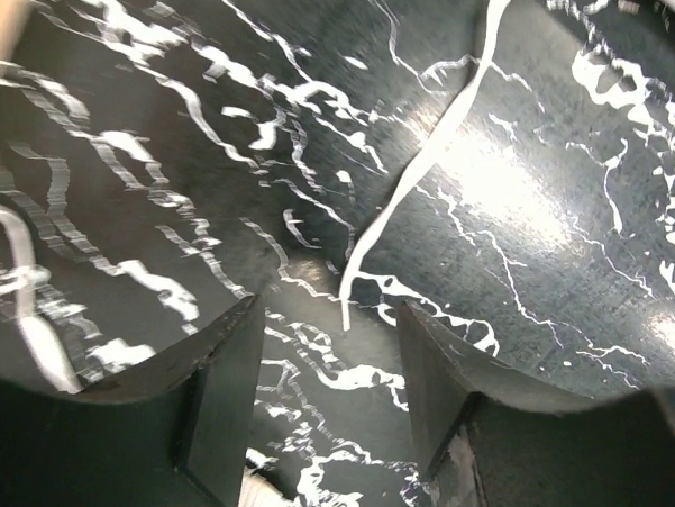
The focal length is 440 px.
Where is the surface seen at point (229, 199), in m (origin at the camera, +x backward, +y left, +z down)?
(-0.246, 0.061, -0.030)

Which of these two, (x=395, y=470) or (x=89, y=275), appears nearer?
(x=89, y=275)

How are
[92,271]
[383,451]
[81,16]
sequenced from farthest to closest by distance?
[383,451]
[92,271]
[81,16]

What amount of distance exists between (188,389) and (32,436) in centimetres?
3.4

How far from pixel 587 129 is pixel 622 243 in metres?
0.068

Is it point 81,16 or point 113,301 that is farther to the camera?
point 113,301

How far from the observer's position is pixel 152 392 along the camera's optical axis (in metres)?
0.066

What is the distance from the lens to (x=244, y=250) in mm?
253

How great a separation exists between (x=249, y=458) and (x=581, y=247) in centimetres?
24.2

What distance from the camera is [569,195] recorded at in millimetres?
241

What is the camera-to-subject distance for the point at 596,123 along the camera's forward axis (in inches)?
9.16

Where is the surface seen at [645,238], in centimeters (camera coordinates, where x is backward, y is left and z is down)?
(-24.6, -17.5, -0.8)

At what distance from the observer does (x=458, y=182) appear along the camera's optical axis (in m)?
0.241

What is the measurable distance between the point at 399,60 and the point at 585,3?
0.321ft

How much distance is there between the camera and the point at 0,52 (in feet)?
0.755

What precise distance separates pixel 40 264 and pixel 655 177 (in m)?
0.355

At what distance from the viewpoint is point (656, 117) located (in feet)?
0.759

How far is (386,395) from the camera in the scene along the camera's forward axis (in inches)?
10.68

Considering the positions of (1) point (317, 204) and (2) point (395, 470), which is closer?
(1) point (317, 204)

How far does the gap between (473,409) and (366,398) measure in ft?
0.694

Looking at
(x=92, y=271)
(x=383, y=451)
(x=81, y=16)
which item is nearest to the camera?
(x=81, y=16)

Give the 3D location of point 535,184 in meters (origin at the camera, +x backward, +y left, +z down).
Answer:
(-0.241, -0.109, -0.038)

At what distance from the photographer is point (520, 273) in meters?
0.252
